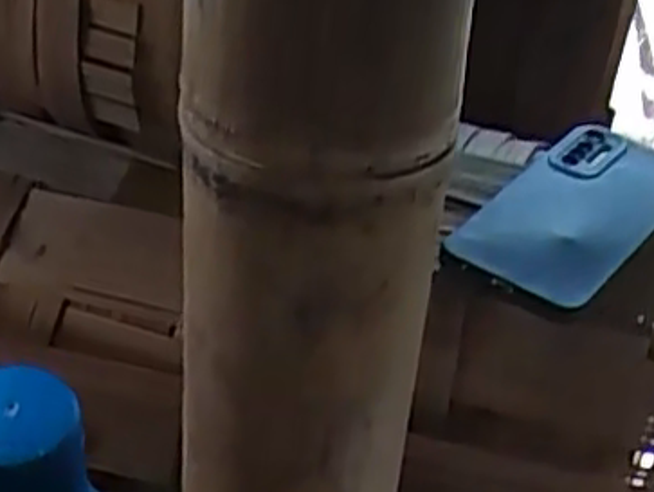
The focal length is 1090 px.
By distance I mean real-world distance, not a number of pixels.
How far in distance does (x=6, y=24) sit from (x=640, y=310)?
1.016 feet

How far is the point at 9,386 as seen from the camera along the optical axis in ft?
1.334

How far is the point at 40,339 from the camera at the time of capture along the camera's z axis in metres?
0.537

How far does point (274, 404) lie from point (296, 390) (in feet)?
0.044

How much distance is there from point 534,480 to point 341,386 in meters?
0.190

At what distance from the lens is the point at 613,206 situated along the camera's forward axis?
55.7 cm

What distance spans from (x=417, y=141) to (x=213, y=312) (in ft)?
0.311

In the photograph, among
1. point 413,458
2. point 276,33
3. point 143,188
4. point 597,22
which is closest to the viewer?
point 276,33

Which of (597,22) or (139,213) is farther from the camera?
(597,22)

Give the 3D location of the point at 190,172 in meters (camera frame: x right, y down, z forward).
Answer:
(-0.041, -0.022, 0.329)

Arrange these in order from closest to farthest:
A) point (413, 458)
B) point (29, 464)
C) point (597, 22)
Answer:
point (29, 464) < point (413, 458) < point (597, 22)

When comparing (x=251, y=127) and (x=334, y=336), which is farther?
(x=334, y=336)

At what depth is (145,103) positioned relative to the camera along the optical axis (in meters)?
0.457

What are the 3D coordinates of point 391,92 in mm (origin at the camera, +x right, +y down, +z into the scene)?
(17, -39, 282)

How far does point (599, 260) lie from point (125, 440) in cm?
24.2

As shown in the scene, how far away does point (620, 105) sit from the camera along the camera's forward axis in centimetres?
251.2

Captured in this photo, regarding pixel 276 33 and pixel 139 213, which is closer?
pixel 276 33

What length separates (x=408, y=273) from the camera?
1.059ft

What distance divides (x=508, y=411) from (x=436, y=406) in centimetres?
3.3

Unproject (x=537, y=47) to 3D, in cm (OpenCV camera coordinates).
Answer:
(15.6, -14.6, 81.5)

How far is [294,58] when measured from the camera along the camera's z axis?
0.838 feet

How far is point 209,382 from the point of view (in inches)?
14.72

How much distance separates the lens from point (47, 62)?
0.443 metres
